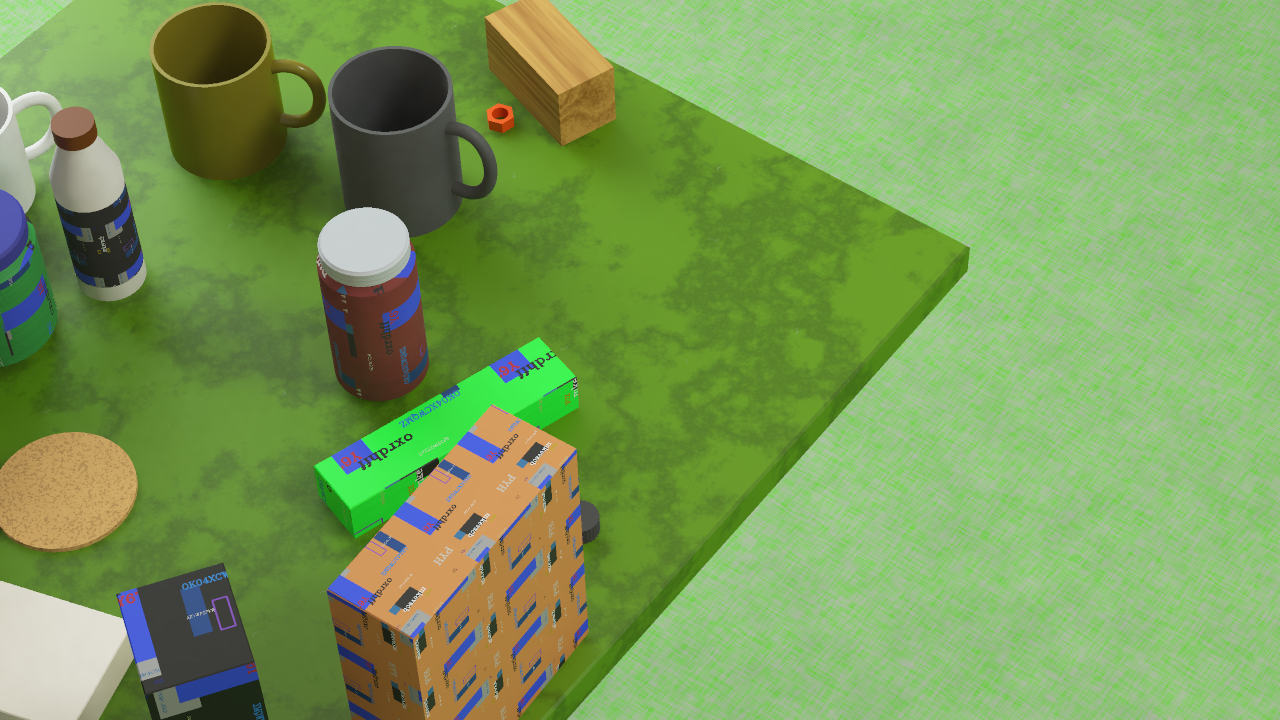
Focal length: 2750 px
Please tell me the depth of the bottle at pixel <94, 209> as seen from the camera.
Roughly 1.91 metres
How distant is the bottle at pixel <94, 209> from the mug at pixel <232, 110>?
Roughly 0.15 metres
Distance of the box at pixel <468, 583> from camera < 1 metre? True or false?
False
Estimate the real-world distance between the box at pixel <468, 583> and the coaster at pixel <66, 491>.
Roughly 0.41 metres
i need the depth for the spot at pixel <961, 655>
Roughly 2.64 metres
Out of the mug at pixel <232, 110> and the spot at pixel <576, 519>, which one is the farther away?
The mug at pixel <232, 110>
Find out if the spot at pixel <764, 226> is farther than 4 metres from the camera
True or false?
False
